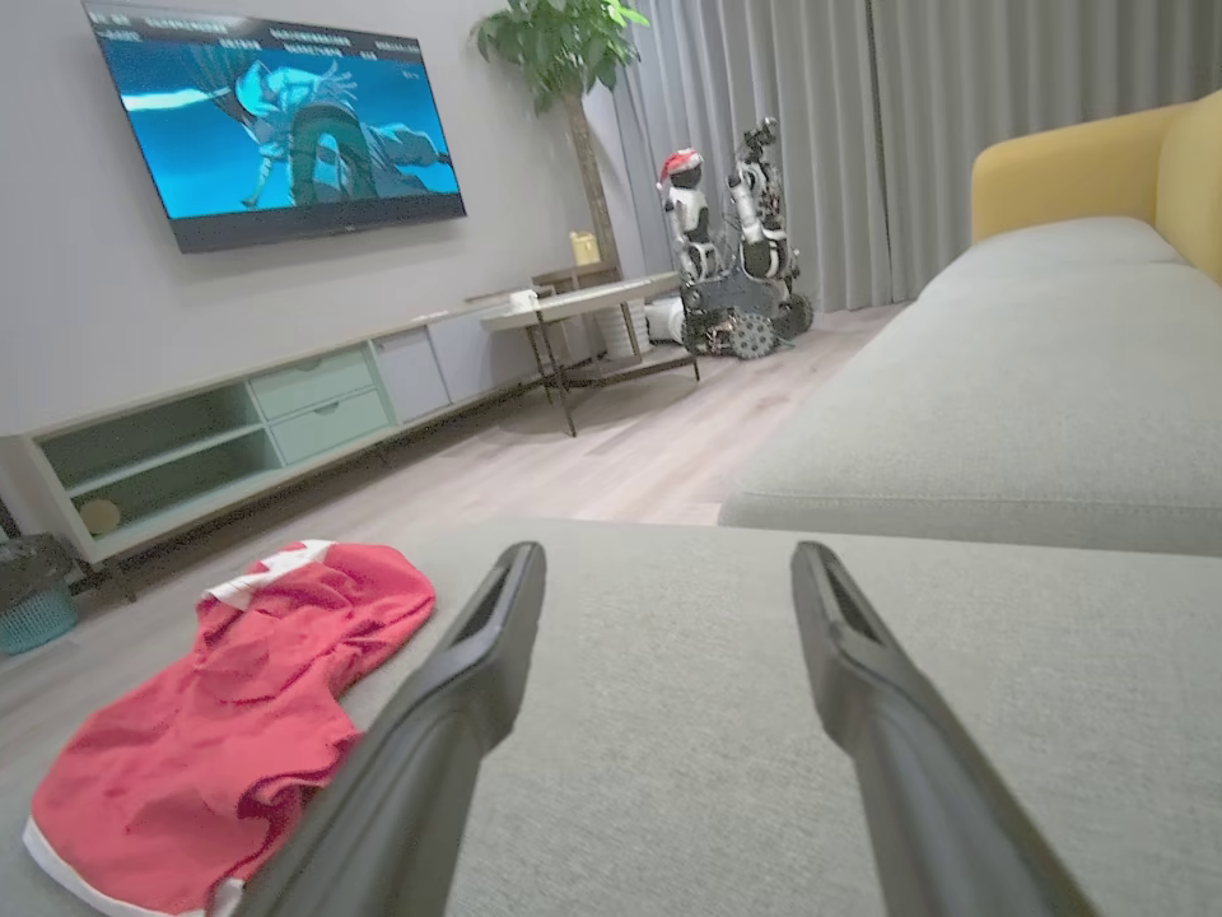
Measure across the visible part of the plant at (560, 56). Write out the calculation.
Physical size ≈ 73.3 cm
Opposite edges: (484, 56), (637, 56)
Size in pixels = 637 - 484 = 153 px
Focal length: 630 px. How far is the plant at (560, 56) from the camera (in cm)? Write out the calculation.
Distance = focal length × physical size / size in pixels = 630 × 73.3 / 153 = 301.8 cm
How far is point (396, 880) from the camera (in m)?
0.057
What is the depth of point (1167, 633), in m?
0.270
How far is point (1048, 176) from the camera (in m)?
2.213
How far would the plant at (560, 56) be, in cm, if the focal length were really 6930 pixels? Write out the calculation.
Distance = focal length × physical size / size in pixels = 6930 × 73.3 / 153 = 3320.1 cm
